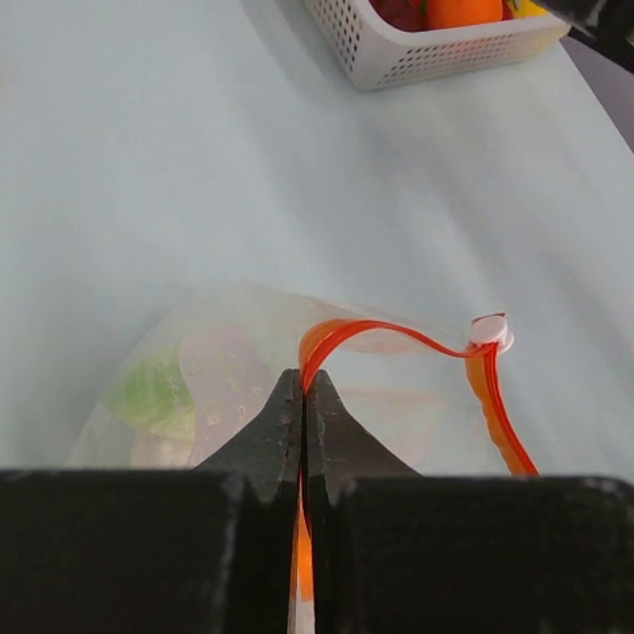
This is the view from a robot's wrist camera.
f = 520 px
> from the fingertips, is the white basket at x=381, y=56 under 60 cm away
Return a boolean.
true
